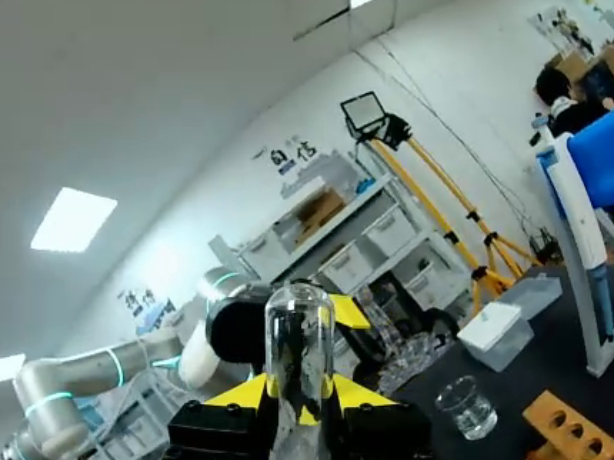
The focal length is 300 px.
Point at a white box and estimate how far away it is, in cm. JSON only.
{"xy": [347, 269], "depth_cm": 182.3}
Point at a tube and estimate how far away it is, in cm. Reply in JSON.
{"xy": [297, 340], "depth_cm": 10.1}
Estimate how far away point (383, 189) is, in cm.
219.4
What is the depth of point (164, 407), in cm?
225.8
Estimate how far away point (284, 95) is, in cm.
240.2
